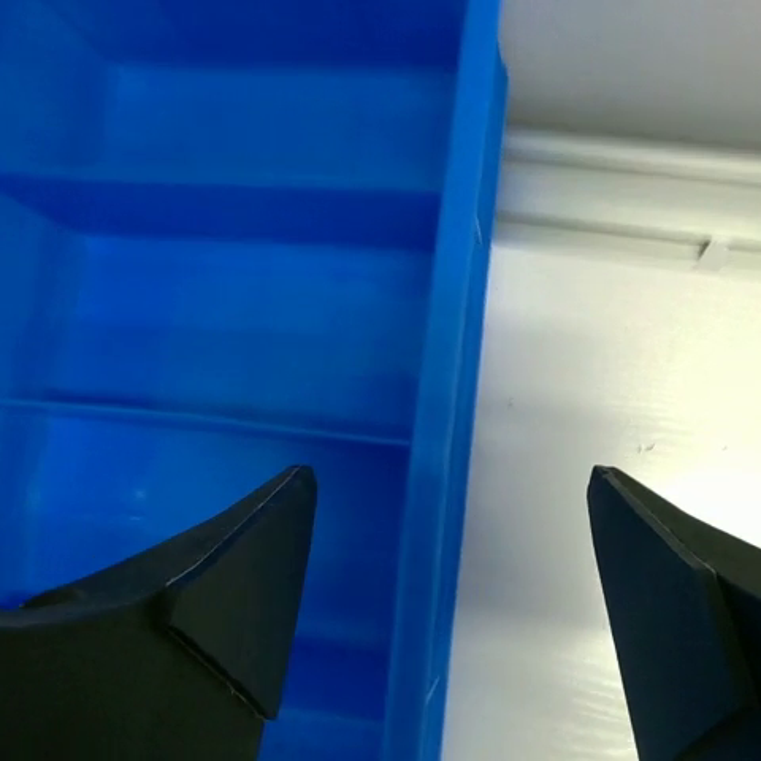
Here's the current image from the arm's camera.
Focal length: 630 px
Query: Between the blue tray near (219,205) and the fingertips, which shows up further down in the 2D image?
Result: the fingertips
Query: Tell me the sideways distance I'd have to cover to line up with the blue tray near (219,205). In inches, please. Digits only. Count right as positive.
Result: -3.4
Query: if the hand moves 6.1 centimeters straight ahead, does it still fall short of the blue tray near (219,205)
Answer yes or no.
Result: yes
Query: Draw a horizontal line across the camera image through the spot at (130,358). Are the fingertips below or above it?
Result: below
